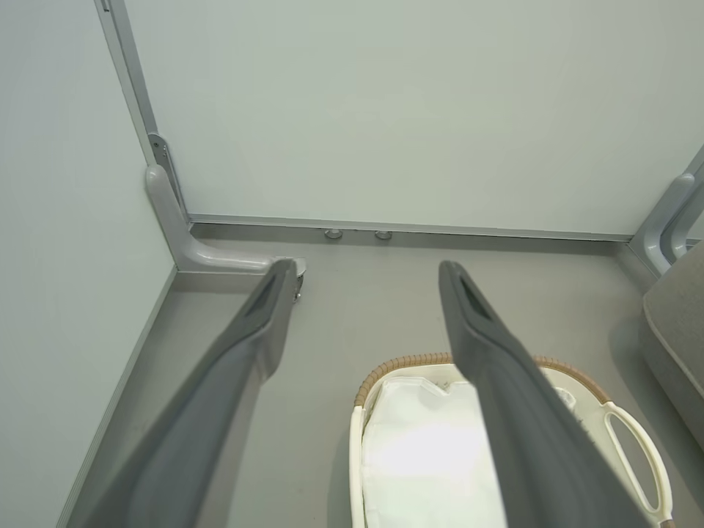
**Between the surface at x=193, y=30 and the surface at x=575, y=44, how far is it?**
53.0 cm

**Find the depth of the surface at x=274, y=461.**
46.5 cm

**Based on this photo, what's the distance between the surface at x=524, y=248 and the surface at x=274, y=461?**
66.3 cm

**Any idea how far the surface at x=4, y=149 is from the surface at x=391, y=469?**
46.5 cm

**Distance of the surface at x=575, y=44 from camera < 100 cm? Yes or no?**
yes

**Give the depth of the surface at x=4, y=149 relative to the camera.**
25.7 cm

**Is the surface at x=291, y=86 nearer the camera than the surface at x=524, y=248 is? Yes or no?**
yes

